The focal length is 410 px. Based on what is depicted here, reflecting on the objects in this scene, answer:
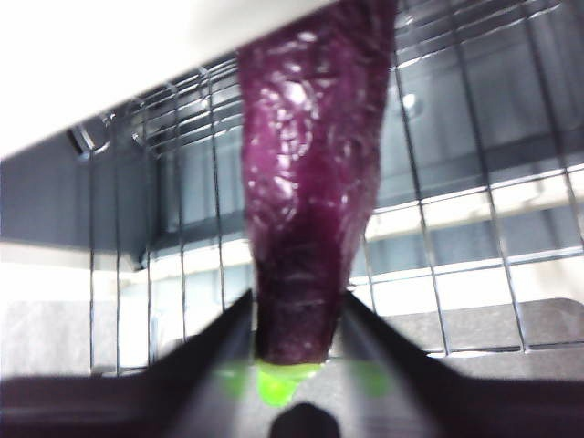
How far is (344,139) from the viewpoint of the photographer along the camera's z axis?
0.276 ft

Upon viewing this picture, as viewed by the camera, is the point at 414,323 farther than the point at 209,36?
Yes

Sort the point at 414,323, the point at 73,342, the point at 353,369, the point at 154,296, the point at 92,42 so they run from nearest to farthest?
the point at 92,42 → the point at 353,369 → the point at 414,323 → the point at 154,296 → the point at 73,342

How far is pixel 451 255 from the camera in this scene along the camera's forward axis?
21.8cm

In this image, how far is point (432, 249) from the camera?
223mm

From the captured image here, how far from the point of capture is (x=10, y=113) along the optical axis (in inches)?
3.03

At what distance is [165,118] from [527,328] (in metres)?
0.250

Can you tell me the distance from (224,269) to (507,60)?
8.16 inches

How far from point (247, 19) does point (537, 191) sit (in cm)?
18.0

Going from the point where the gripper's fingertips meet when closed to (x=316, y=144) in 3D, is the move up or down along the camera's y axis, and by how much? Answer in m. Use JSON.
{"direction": "up", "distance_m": 0.041}

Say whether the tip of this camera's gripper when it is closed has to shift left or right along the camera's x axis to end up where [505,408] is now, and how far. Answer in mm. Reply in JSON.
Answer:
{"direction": "right", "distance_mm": 27}

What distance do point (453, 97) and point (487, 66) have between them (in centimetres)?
2.2

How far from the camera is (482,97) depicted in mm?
213

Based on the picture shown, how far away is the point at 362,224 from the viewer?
98 millimetres

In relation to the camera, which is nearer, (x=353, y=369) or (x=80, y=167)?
(x=353, y=369)

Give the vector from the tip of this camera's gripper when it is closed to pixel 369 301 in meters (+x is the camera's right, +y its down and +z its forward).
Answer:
(0.040, 0.022, 0.101)

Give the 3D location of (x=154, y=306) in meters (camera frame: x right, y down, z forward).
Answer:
(-0.109, 0.067, 0.311)

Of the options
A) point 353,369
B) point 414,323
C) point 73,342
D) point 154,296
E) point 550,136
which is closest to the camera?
point 353,369

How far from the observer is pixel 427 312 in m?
0.219

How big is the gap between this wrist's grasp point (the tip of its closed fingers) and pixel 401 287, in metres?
0.110

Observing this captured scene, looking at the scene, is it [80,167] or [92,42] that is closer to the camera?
[92,42]

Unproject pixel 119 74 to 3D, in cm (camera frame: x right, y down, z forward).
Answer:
(-3.2, -2.6, 7.4)

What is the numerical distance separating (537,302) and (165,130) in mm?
245

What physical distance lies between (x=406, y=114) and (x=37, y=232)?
0.664ft

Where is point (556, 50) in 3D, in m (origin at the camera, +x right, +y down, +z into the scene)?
(0.124, -0.081, 0.199)

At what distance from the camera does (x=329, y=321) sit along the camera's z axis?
0.351 feet

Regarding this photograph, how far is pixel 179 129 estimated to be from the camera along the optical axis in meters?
0.282
